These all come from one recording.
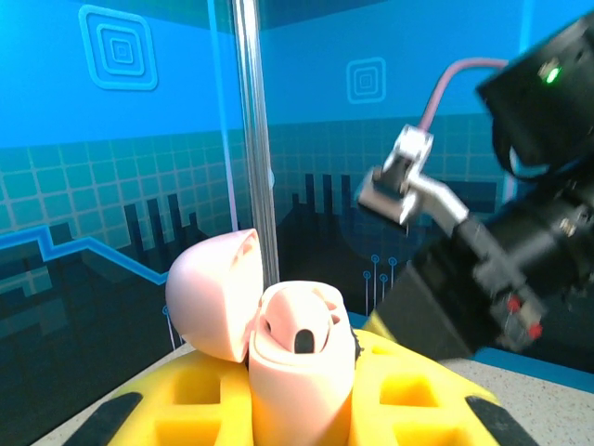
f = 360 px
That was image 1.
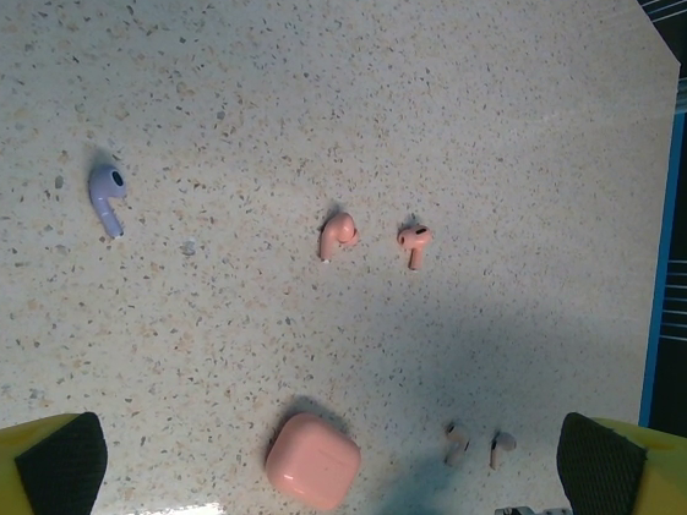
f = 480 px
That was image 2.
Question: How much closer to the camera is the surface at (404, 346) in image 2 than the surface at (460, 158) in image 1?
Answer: 26 centimeters

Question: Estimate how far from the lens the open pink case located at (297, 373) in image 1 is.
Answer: 6 centimeters

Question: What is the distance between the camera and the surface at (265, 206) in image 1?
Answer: 84 centimeters

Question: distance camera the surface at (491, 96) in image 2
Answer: 40 centimeters

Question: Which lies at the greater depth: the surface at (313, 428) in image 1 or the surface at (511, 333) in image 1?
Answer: the surface at (511, 333) in image 1

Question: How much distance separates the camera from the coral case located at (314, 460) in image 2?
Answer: 26 centimeters

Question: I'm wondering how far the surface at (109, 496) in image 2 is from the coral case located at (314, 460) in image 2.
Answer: 10 centimeters

